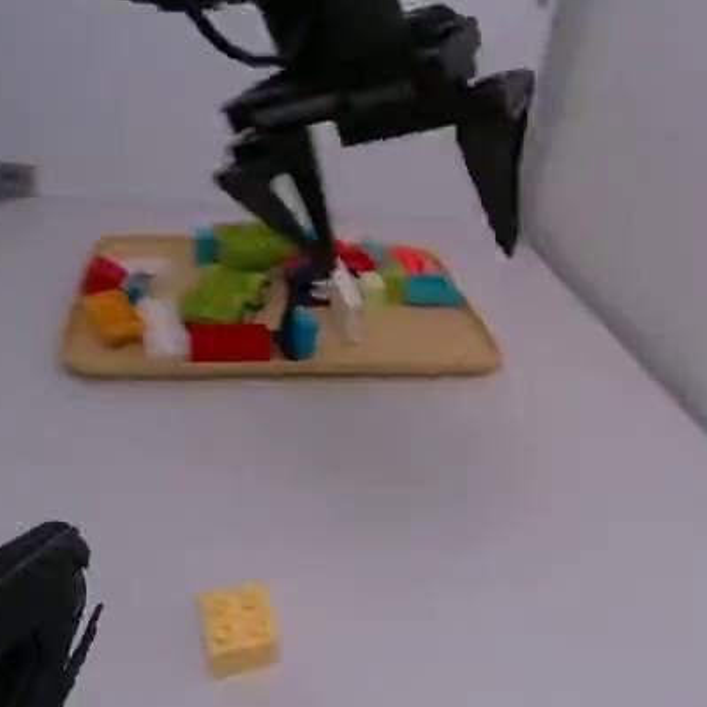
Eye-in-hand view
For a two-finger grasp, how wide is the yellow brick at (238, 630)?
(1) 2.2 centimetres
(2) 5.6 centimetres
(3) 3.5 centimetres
3
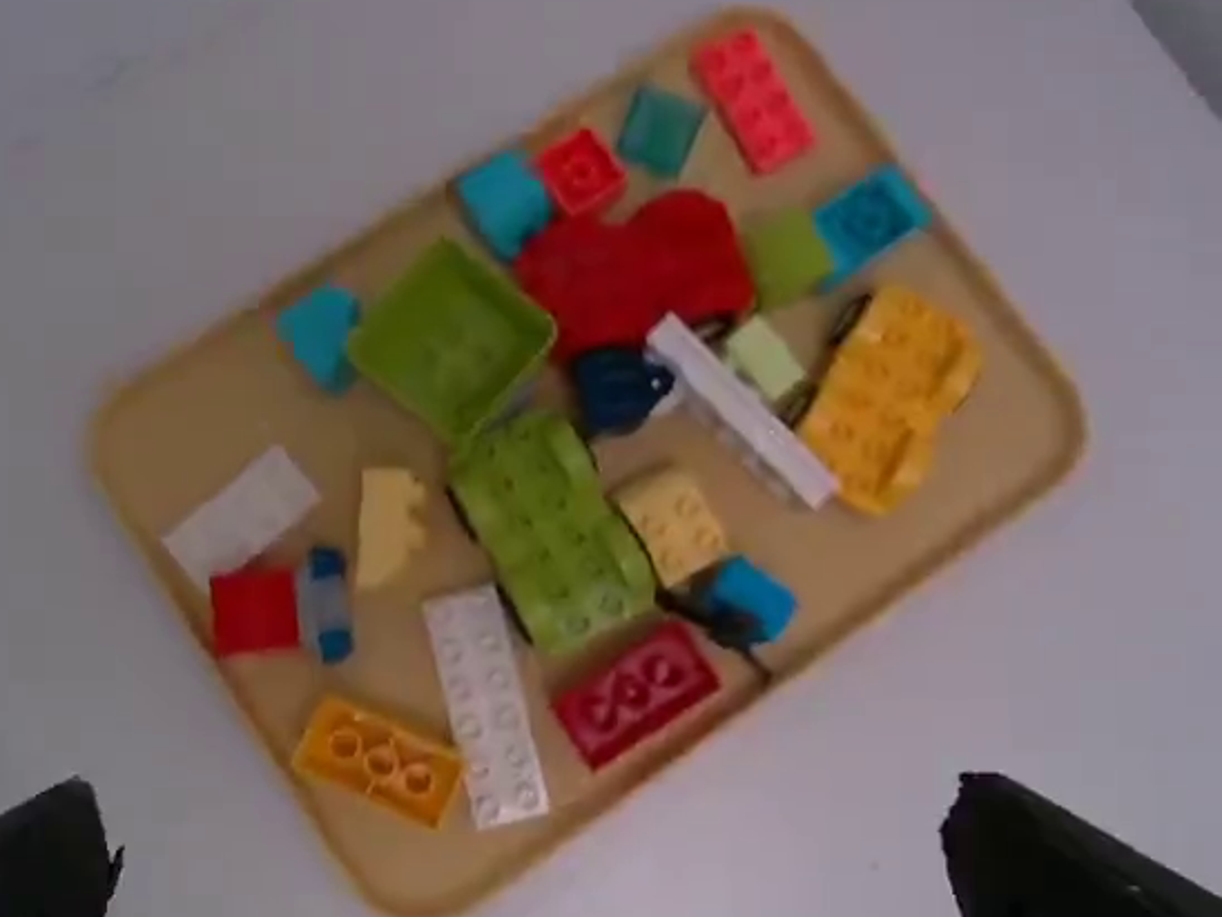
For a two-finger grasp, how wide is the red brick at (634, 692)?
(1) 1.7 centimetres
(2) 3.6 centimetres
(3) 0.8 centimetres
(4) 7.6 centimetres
2
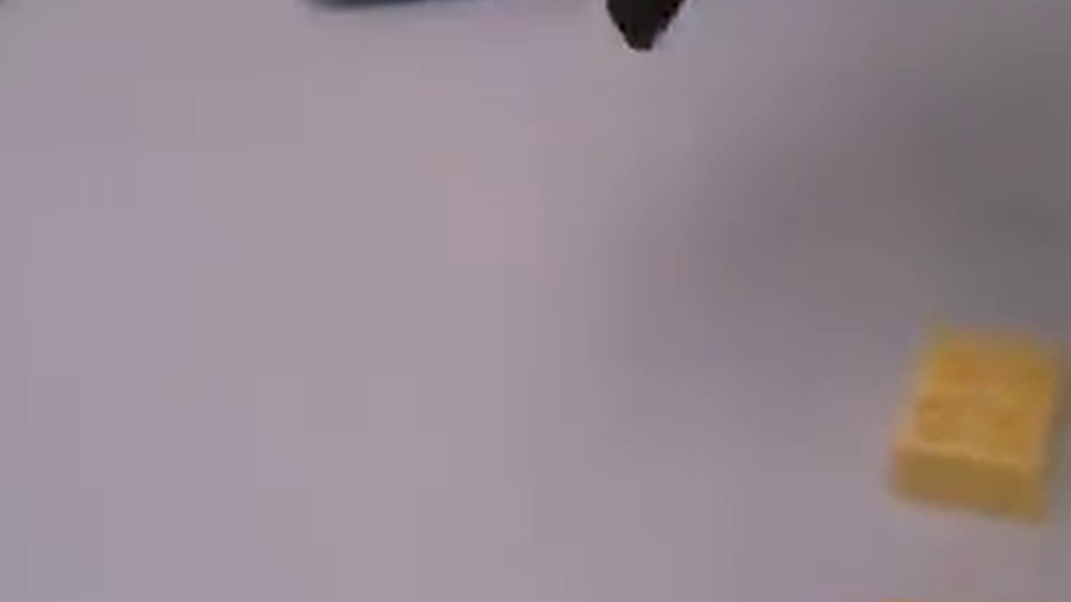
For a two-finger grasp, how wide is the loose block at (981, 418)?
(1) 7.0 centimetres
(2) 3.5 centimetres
2
